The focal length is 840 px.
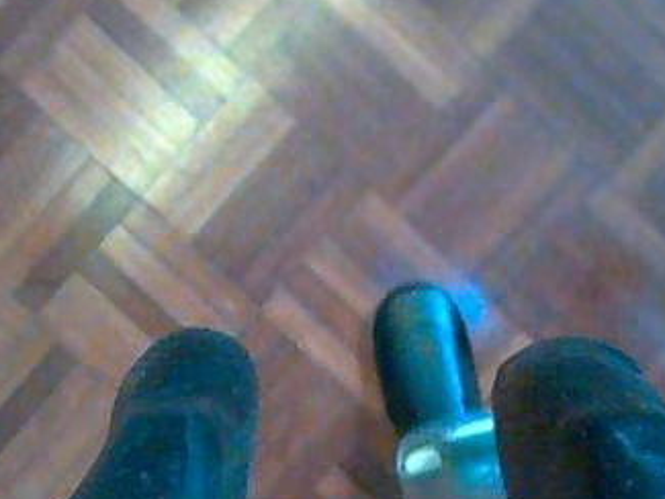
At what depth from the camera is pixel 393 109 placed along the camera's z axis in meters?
0.647

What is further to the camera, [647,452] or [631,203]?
[631,203]

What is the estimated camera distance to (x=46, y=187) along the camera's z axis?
65.1cm

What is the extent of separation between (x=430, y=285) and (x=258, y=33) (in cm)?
23.4

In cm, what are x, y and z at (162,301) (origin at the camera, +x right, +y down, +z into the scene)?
(-13.5, 4.1, 64.8)

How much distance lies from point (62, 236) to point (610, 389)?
2.038 ft

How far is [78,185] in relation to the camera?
650 mm

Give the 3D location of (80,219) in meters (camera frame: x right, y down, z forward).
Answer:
(-0.199, -0.023, 0.651)

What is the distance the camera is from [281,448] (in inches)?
25.47

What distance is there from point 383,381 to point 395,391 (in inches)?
0.65

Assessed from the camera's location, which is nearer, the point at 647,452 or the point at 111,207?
the point at 647,452

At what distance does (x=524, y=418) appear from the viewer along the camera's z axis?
90 millimetres

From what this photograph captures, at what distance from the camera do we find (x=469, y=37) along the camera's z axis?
645mm

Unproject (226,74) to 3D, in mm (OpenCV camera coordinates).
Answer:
(-83, -134, 647)

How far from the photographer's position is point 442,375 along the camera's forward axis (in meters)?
0.602

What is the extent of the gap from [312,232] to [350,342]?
9.2cm

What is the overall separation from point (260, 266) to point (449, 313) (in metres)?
0.150

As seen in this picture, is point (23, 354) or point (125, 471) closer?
point (125, 471)

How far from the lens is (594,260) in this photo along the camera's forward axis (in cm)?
64.2

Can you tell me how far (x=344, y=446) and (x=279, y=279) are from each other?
0.143 metres

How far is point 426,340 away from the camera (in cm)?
61.1
